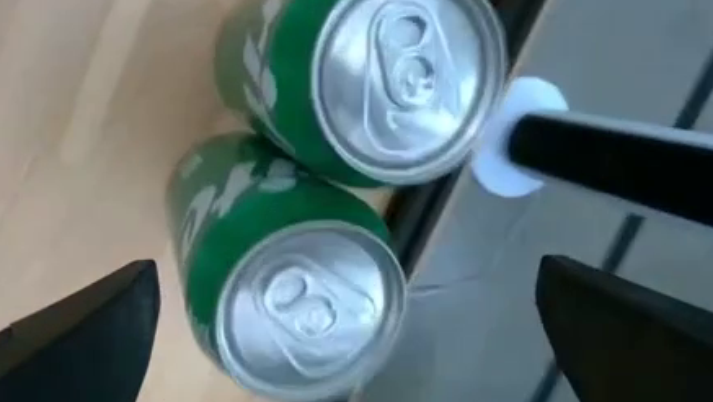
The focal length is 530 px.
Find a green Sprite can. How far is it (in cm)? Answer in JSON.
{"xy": [289, 270], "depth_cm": 13.5}
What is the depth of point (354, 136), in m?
0.13
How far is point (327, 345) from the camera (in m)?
0.14
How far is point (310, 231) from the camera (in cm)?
13.5
